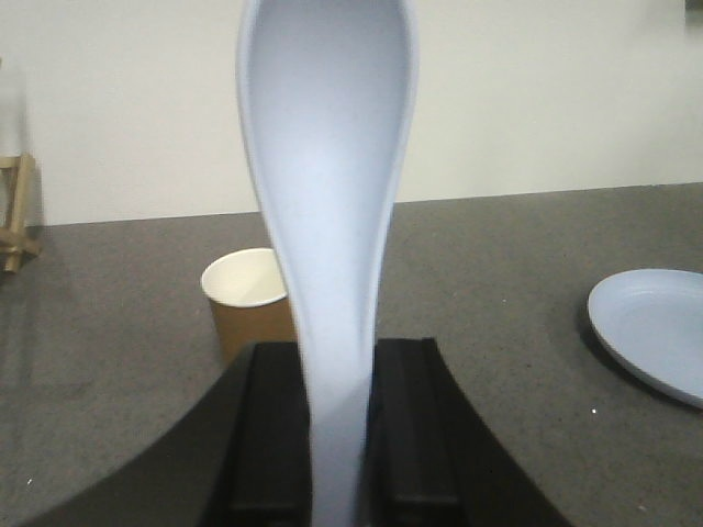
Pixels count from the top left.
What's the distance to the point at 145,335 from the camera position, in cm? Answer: Approximately 59.2cm.
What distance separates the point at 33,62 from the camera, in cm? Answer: That's 72.4cm.
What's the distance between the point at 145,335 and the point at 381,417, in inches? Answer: Looks like 21.8in.
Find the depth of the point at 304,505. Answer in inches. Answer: The point at 304,505 sits about 2.9in away.
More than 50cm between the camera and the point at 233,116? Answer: Yes
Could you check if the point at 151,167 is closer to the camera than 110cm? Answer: Yes
